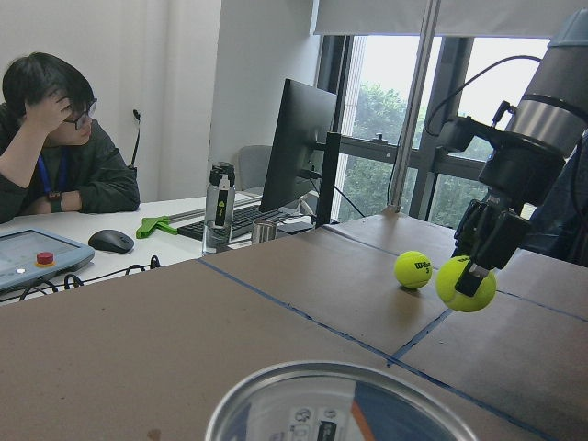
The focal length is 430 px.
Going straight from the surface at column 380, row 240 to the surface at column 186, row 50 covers 6 ft.
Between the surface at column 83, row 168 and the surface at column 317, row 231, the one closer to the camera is the surface at column 317, row 231.
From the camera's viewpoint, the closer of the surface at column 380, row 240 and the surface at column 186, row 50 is the surface at column 380, row 240.
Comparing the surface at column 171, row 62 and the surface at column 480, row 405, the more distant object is the surface at column 171, row 62.
